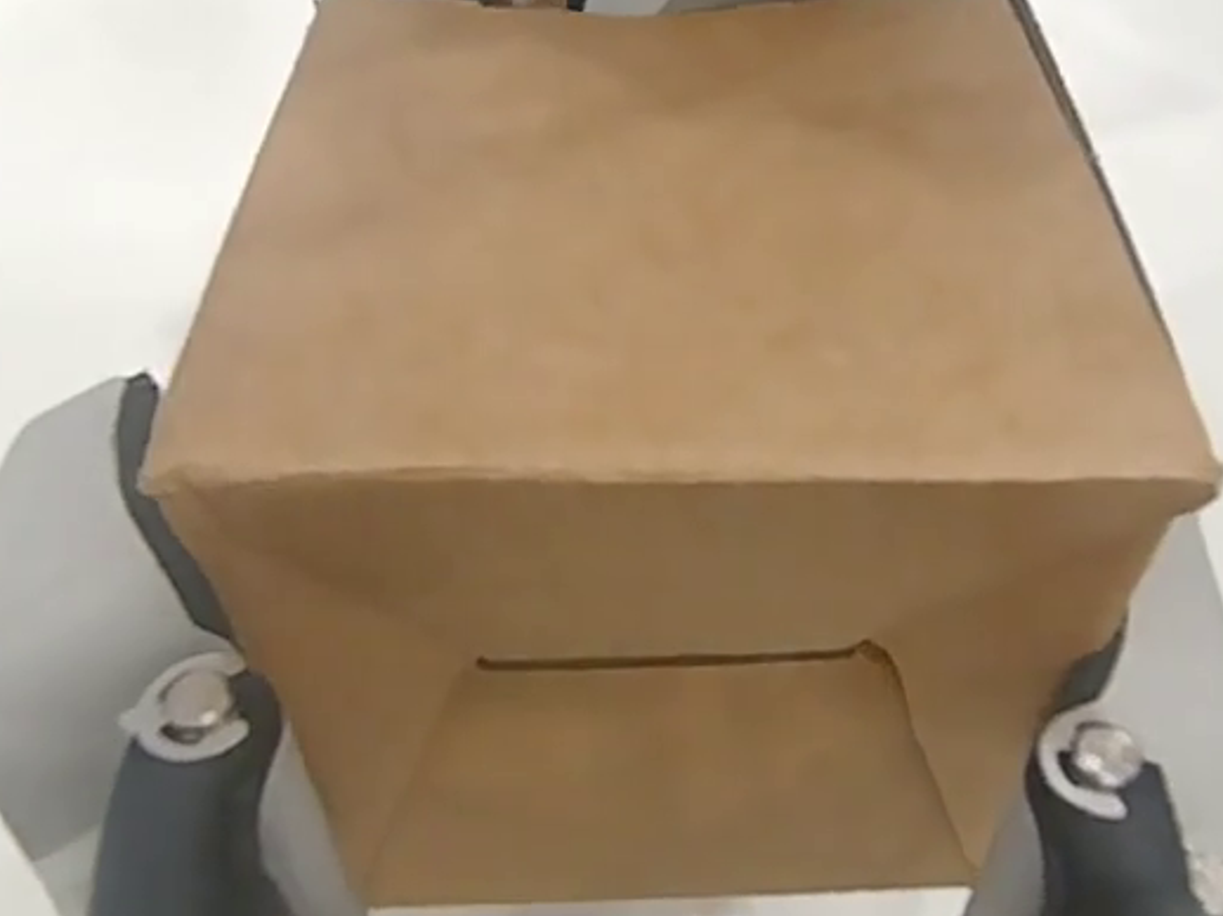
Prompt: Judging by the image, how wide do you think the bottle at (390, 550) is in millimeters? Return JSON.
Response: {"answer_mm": null}

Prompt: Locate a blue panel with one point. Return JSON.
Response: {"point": null}

